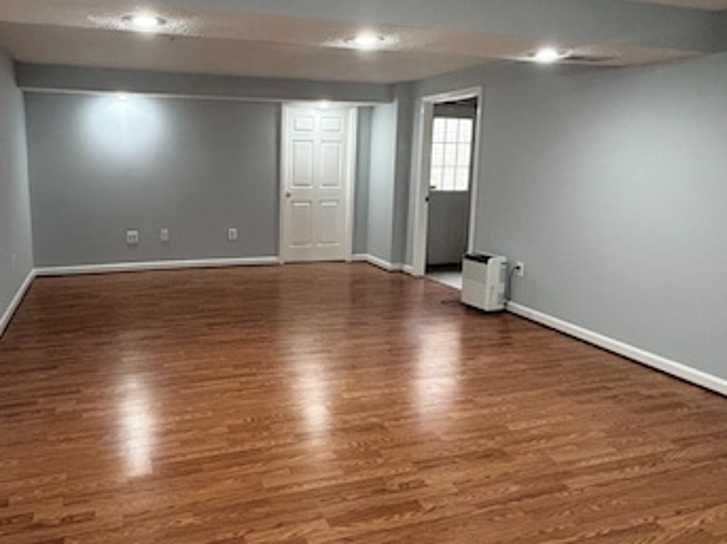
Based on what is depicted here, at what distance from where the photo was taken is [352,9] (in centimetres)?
241

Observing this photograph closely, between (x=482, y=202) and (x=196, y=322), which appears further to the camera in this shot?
(x=482, y=202)

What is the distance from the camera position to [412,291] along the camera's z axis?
5.67 meters

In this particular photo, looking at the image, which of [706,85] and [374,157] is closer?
[706,85]

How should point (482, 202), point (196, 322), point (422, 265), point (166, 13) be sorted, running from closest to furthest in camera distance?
point (166, 13), point (196, 322), point (482, 202), point (422, 265)

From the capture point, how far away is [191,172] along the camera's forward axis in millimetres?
5894

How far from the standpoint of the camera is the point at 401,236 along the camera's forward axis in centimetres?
646

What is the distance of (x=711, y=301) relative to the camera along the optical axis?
142 inches

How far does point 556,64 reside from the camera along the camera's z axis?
4322mm

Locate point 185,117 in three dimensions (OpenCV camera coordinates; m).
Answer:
(-2.07, -1.79, 5.71)

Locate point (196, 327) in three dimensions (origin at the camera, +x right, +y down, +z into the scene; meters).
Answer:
(-1.38, 0.43, 4.14)

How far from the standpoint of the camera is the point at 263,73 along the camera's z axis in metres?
5.18

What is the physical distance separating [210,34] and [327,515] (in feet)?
7.67

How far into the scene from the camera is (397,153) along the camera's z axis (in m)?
6.19

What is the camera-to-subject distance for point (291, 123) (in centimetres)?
630

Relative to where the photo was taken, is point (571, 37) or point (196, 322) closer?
point (571, 37)

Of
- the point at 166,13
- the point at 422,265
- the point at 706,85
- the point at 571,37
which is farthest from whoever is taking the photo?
the point at 422,265

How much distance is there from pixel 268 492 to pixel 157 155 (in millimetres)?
4551

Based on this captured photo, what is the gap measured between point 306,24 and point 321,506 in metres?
2.11

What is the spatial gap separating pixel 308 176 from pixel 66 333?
142 inches

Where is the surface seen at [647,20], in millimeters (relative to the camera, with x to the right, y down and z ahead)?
(1518, -1414, 3162)

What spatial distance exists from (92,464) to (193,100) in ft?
14.7

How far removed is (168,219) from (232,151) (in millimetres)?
1099
